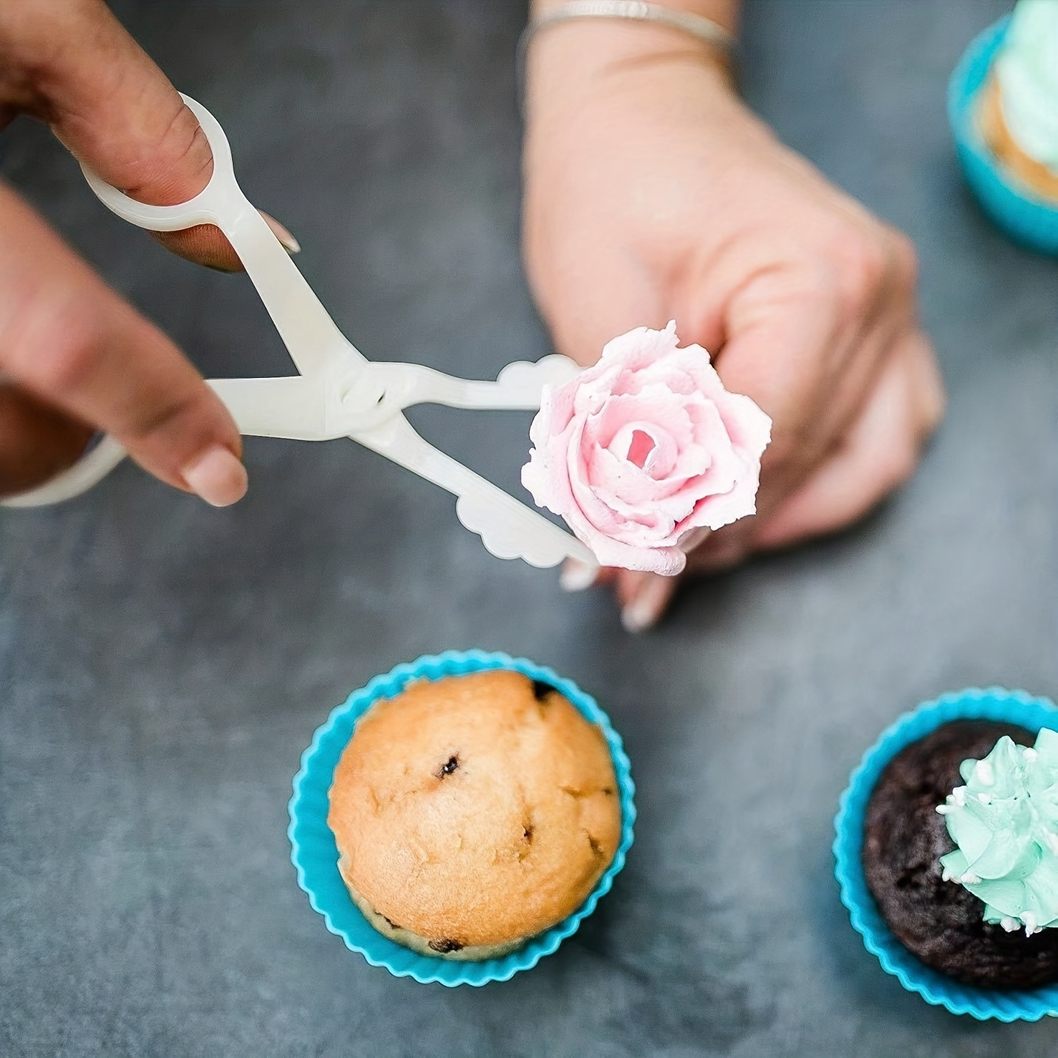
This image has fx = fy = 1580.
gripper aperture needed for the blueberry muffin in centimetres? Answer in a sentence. The real-world width of the blueberry muffin is close to 6.0 centimetres.
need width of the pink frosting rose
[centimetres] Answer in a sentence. From the image, the width of the pink frosting rose is estimated at 3.6 centimetres.
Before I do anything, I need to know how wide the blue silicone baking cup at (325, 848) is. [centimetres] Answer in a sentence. A gripper closing on the blue silicone baking cup at (325, 848) needs an opening of about 6.8 centimetres.
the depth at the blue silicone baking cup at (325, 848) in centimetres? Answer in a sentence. The depth at the blue silicone baking cup at (325, 848) is 33.7 centimetres.
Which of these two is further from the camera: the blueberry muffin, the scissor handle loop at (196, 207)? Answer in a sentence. Looking at the blueberry muffin and the scissor handle loop at (196, 207), the one further back is the blueberry muffin.
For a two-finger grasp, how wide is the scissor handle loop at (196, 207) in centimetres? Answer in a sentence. Side to side, the width of the scissor handle loop at (196, 207) is about 2.3 centimetres.
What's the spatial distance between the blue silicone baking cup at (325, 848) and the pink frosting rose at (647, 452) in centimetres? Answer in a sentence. Measured point to point, the blue silicone baking cup at (325, 848) and the pink frosting rose at (647, 452) are 12.6 centimetres apart.
